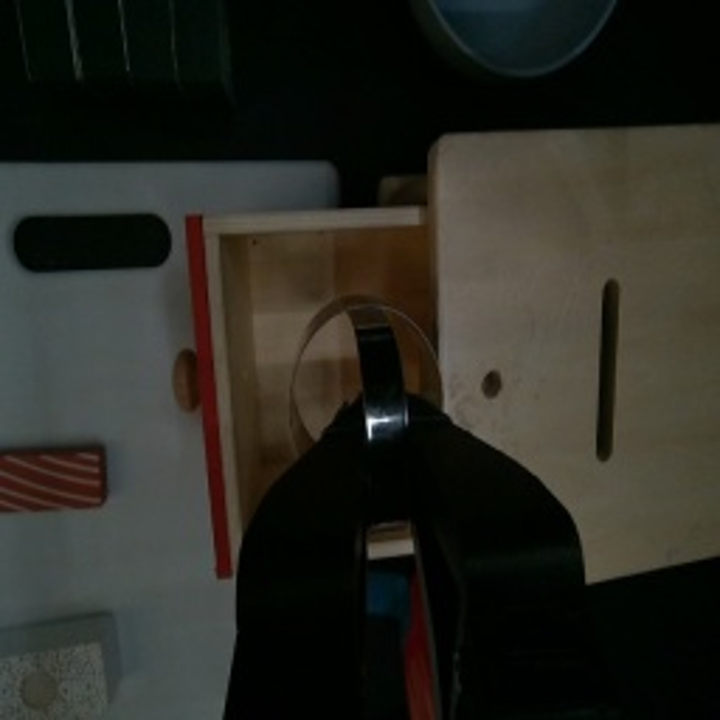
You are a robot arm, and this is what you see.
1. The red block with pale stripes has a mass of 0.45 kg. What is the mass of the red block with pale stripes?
0.45 kg
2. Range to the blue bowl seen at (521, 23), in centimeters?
27.1cm.
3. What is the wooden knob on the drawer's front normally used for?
It is used for pulling the drawer open and pushing it closed.
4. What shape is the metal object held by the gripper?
It is a round ring.
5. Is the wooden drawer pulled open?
Yes, it is.
